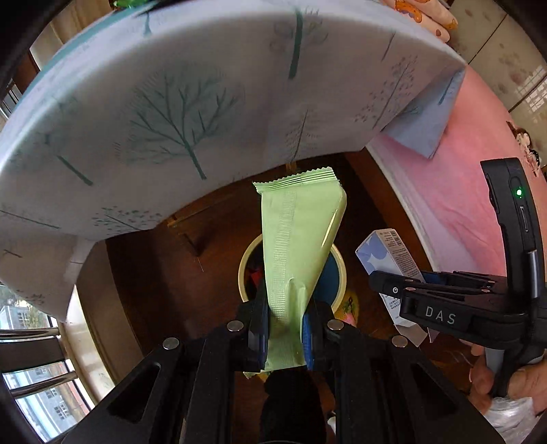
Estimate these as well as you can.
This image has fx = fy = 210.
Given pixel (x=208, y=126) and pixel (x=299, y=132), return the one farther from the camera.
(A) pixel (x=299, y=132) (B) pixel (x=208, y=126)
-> (A) pixel (x=299, y=132)
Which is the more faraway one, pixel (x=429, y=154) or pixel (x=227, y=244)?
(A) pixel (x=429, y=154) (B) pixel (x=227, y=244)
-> (B) pixel (x=227, y=244)
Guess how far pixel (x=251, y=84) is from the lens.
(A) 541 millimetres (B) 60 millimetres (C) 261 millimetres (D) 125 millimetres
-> (D) 125 millimetres
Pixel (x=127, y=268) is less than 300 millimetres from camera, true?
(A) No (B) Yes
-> (A) No
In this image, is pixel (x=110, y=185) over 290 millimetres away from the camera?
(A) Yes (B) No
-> (B) No
